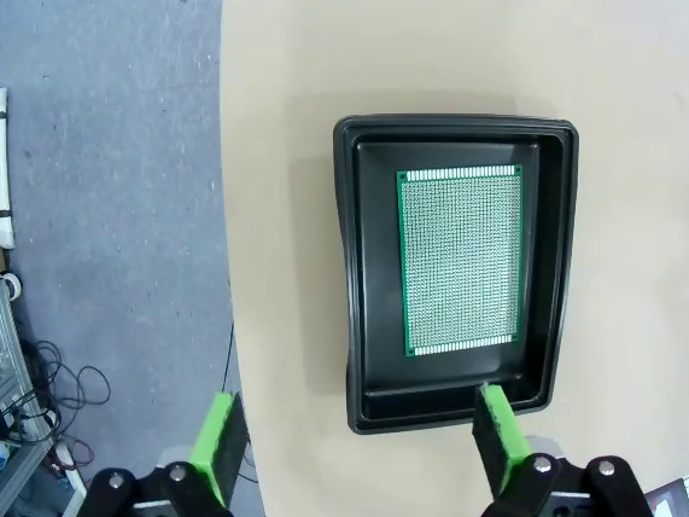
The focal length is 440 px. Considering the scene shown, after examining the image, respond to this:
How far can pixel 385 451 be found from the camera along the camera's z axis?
30.2 cm

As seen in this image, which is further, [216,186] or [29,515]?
[29,515]

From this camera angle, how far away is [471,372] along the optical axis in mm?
287

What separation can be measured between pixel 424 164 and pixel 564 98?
107 millimetres

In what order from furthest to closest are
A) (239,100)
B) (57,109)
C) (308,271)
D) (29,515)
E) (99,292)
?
(29,515), (99,292), (57,109), (308,271), (239,100)

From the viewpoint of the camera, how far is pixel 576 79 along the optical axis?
24.1cm

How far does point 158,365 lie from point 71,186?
1.924 feet

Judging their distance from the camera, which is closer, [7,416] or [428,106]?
[428,106]

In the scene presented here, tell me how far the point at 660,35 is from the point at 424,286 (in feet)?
0.875

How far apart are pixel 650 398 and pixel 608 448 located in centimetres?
6.2

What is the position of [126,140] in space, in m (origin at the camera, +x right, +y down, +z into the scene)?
(-0.583, -0.314, 1.033)

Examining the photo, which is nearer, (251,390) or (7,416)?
(251,390)

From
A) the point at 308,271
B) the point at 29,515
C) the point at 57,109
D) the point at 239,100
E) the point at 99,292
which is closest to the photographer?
the point at 239,100

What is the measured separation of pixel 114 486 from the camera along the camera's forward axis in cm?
8.8

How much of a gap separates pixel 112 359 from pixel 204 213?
1.857 ft

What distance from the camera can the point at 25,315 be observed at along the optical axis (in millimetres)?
1143

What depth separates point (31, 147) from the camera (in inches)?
39.82

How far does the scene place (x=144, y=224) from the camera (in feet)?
3.602

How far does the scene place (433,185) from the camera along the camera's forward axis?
0.251 metres

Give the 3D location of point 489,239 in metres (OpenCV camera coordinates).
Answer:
(0.090, -0.012, 0.262)

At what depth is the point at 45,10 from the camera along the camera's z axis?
0.902 metres

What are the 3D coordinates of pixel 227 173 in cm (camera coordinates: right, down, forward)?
(-6.8, -4.9, 24.3)

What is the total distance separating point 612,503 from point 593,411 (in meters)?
0.288
